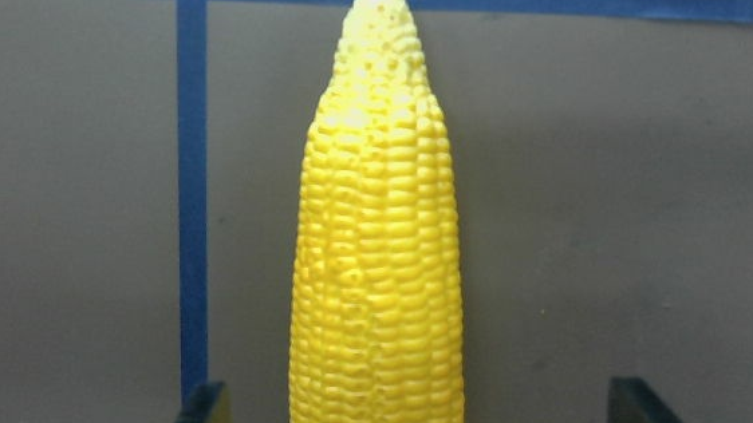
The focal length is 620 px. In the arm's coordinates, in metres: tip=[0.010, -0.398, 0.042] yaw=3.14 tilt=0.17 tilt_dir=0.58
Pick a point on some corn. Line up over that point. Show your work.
Corn: at (378, 304)
Going straight down, the gripper lands at: (413, 394)
Offset right in the image ≈ -0.009 m
Offset up in the image ≈ 0.025 m
Image right, in the arm's axes = (cos(yaw), sin(yaw)) = (cos(3.14), sin(3.14)) = (-1.000, 0.002)
Image up, in the arm's axes = (-sin(yaw), cos(yaw)) = (-0.002, -1.000)
Move = offset right · image right + offset up · image up = -0.009 · (-1.000, 0.002) + 0.025 · (-0.002, -1.000) = (0.009, -0.025) m
Goal = tip + move = (0.010, -0.398) + (0.009, -0.025) = (0.019, -0.423) m
Distance to move = √(0.009² + (-0.025)²) = 0.027 m
Lined up to begin with (within 0.02 m)? 0.027 ≥ 0.02, so no
